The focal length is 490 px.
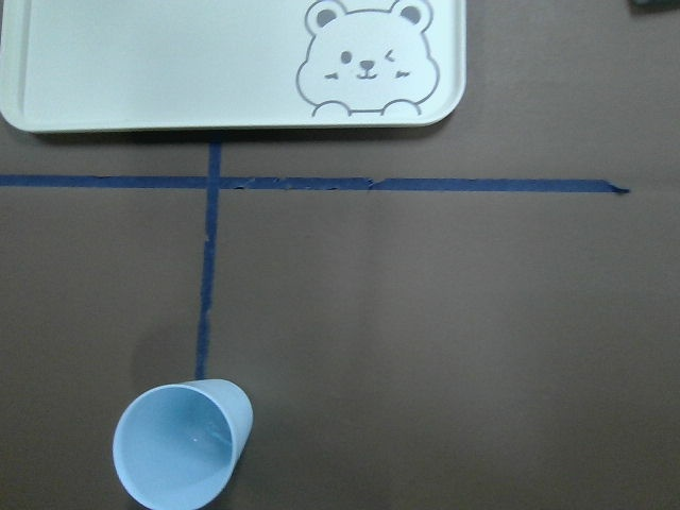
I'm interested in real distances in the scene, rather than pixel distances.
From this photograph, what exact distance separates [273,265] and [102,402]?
175 mm

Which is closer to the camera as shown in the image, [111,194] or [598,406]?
[598,406]

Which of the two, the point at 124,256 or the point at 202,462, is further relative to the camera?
the point at 124,256

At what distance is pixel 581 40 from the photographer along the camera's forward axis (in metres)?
0.38

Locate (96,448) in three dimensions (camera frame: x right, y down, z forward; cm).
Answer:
(-19.4, 15.5, 38.8)

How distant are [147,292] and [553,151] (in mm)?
337

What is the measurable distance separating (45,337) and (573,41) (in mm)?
482

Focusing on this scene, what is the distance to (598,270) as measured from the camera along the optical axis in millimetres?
367

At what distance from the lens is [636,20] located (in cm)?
37.9

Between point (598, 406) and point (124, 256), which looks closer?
point (598, 406)

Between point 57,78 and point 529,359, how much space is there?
1.461 ft

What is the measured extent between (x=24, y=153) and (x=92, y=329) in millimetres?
161

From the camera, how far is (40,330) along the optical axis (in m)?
0.40

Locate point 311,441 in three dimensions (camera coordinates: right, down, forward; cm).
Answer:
(-2.2, 14.4, 37.4)

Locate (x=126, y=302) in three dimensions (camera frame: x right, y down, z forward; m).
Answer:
(-0.172, 0.039, 0.395)

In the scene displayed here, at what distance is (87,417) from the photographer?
391mm

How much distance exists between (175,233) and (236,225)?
0.164 ft

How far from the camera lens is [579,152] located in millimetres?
375

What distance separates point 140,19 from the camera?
412 mm

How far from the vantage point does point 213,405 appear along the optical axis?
38.0cm

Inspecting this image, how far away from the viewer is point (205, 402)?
0.38 metres
